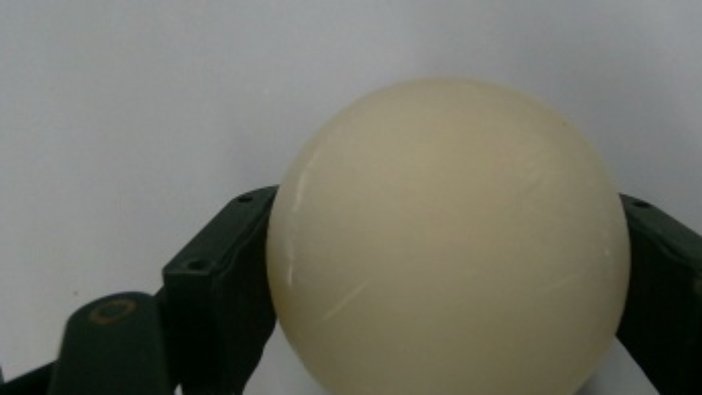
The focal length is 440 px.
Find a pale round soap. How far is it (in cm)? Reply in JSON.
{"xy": [448, 235], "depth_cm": 8.0}
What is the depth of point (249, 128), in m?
0.113
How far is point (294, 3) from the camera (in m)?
0.117
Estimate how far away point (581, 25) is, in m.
0.113
